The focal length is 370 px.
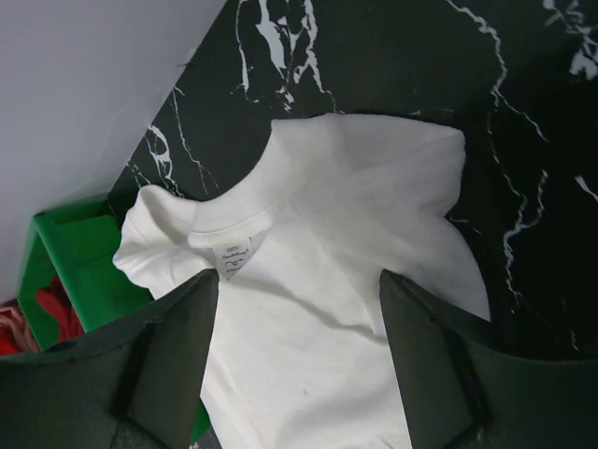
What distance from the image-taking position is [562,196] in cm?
10.5

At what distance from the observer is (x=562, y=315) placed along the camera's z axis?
114 mm

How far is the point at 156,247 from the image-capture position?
0.800ft

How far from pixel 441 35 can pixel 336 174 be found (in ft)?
0.18

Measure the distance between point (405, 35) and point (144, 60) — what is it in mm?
129

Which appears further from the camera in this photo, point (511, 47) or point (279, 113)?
point (279, 113)

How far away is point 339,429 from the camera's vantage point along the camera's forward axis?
0.18 meters

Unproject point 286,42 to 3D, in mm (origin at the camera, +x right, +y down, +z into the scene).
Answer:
(-7, -78, 153)

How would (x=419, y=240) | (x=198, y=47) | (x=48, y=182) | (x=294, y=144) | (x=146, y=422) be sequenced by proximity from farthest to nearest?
(x=48, y=182) > (x=198, y=47) > (x=294, y=144) > (x=419, y=240) > (x=146, y=422)

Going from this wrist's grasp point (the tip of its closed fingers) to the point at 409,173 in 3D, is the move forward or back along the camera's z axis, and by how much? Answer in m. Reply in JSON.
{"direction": "back", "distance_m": 0.026}

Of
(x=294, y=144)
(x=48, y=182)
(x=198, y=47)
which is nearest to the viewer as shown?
(x=294, y=144)

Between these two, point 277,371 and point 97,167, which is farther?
point 97,167

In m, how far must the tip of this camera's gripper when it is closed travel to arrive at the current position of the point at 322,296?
0.02

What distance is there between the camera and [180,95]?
215 millimetres

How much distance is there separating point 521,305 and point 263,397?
16.3cm

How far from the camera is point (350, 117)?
0.14 meters

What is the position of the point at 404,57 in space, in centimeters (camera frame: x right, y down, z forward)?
(3.4, -5.8, 12.3)

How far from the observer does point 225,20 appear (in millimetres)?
172

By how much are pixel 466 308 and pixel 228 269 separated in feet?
0.41

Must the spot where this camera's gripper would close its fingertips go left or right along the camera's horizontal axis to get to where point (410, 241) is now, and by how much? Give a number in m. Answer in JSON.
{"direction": "right", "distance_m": 0.039}

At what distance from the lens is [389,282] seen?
135mm

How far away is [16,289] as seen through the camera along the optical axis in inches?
20.77

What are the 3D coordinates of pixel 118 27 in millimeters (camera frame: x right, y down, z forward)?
(-78, -84, 152)

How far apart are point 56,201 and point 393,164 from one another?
11.37 inches

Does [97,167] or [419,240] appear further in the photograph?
[97,167]

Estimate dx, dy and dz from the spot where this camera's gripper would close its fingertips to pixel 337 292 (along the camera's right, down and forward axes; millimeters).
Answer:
(17, 8, 10)

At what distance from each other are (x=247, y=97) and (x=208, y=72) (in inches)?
1.25
